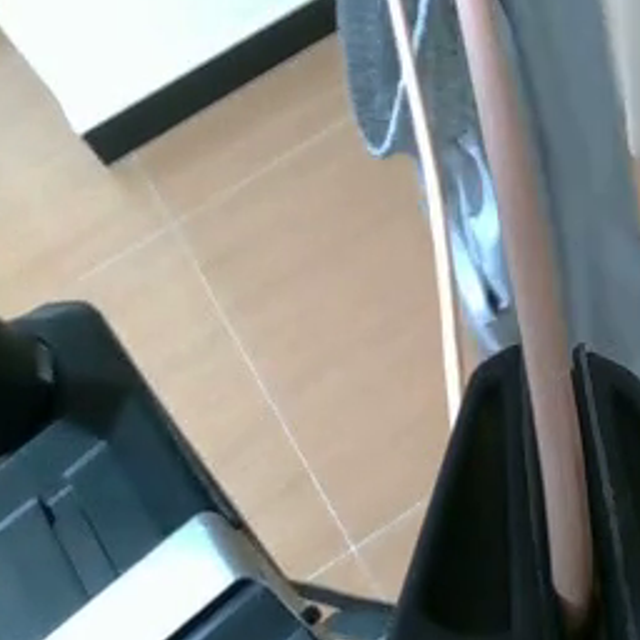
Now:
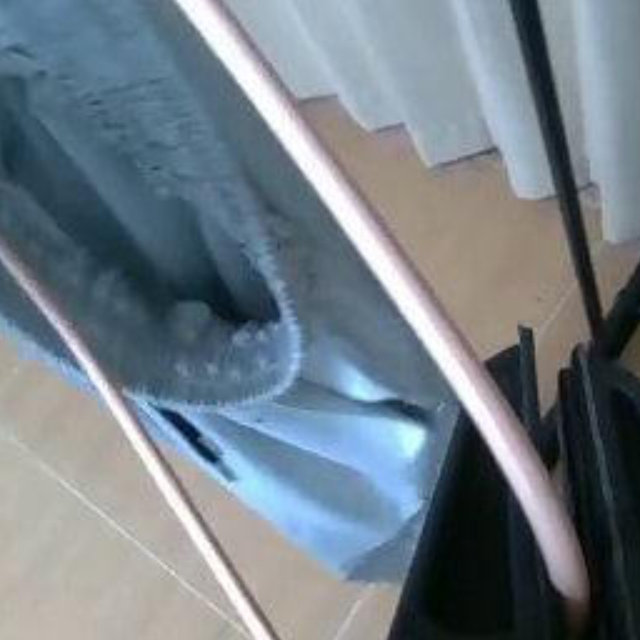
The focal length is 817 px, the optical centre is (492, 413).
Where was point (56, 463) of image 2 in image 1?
[219, 289]
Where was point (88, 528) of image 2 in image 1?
[224, 352]
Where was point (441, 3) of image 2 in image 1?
out of view
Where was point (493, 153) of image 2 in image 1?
out of view
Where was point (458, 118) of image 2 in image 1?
out of view
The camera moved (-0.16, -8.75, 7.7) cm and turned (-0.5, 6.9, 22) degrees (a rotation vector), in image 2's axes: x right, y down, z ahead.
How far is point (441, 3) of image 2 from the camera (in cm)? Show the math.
In image 1: out of view, so can't triangulate
Depth by eye ≈ 96.4 cm
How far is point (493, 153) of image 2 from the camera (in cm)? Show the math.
In image 1: out of view, so can't triangulate
Depth by eye ≈ 131.7 cm
